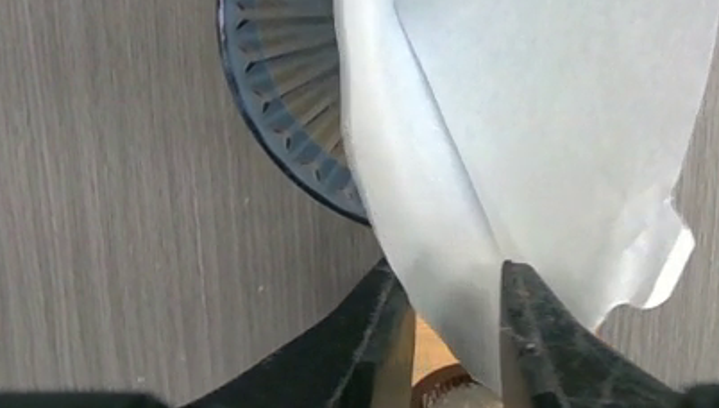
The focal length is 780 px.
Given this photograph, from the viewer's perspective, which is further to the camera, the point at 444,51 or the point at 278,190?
the point at 278,190

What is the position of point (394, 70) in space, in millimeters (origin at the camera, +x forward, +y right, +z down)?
(146, 7, -25)

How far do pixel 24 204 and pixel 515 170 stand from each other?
11.80 inches

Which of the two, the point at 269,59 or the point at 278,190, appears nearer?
the point at 269,59

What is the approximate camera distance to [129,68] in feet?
1.196

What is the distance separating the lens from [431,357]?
0.285m

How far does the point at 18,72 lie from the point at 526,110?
0.952 ft

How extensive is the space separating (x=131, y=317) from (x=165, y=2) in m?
0.153

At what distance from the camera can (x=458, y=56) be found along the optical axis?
149mm

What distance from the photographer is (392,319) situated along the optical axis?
112 millimetres

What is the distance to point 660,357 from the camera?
38.3 cm

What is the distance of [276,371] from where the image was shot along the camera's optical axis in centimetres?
9.1

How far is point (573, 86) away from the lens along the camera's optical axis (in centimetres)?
14.6

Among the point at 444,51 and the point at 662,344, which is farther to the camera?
the point at 662,344

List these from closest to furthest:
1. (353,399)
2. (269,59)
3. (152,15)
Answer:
(353,399) → (269,59) → (152,15)

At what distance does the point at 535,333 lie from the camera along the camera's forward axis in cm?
10.0

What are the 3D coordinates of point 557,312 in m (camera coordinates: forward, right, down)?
(0.107, 0.028, 0.015)

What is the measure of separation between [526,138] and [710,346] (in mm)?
286

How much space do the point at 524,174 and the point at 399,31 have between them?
3.7 cm

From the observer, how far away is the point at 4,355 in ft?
1.338

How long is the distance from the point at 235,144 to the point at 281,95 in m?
0.201

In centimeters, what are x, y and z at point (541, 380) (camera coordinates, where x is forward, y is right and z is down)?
(8.3, 2.0, 1.9)

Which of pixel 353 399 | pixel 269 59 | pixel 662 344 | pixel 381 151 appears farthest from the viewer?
pixel 662 344
